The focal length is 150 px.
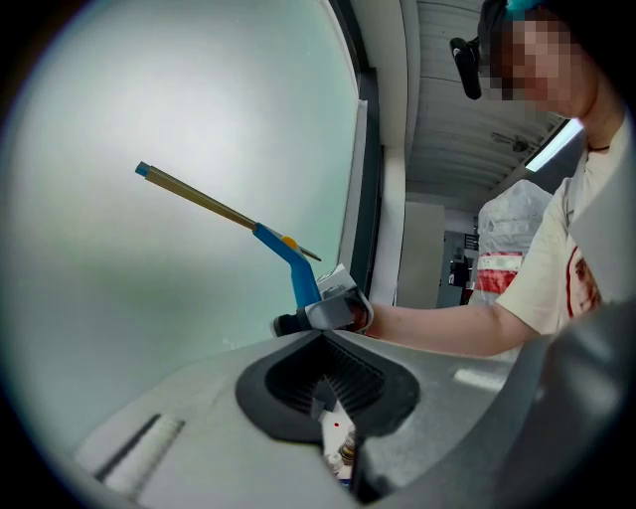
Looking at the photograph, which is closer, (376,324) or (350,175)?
(376,324)

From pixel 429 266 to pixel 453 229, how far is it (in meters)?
2.192

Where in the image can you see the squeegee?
(280,249)

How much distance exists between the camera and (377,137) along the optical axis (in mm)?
611

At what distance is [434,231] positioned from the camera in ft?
3.905

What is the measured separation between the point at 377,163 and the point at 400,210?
918mm

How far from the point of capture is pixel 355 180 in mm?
594

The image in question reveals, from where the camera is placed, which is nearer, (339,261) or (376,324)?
(376,324)

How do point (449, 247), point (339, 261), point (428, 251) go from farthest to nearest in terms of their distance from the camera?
1. point (449, 247)
2. point (428, 251)
3. point (339, 261)

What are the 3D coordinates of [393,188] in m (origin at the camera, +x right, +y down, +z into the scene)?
(0.774, -0.707, 1.394)

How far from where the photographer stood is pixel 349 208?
59.0 cm

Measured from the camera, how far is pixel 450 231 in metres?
2.462

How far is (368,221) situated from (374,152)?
355mm

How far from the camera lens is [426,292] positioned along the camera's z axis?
3.918 ft

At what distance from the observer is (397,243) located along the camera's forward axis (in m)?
1.336

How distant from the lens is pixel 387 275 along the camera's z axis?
52.78 inches

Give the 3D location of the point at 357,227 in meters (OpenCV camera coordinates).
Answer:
(0.154, -0.116, 0.585)

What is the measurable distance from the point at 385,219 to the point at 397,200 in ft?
0.799
